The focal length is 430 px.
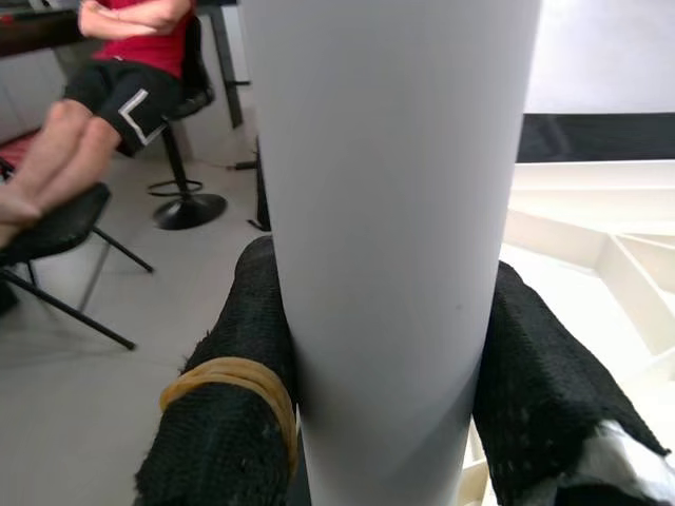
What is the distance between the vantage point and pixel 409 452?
7.2 centimetres

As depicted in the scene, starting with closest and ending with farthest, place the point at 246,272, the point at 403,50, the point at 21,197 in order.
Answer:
the point at 403,50 → the point at 246,272 → the point at 21,197

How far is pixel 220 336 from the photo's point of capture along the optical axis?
0.205 feet

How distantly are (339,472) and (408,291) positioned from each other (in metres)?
0.042

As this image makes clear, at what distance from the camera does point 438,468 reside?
77 mm

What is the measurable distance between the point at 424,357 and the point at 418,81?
1.44 inches

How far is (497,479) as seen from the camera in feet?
0.207

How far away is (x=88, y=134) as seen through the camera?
1156 mm

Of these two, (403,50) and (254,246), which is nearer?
(403,50)

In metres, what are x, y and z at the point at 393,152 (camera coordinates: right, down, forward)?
(0.007, -0.011, 0.052)

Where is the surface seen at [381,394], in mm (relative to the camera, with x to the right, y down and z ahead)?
(7, 22, 63)

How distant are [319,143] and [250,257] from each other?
3.5 centimetres

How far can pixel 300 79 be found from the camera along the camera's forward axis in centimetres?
5.3

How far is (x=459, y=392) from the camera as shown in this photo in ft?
0.220

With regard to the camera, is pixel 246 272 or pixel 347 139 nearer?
pixel 347 139

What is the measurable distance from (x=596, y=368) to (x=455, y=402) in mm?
21

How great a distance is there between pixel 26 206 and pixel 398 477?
3.878 feet

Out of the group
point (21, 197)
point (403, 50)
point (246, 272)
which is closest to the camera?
point (403, 50)

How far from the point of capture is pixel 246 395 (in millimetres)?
54

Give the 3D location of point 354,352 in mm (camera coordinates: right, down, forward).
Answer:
(3, 15, 60)

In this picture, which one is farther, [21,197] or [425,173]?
[21,197]

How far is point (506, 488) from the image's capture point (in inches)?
2.39

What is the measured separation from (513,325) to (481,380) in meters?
0.011
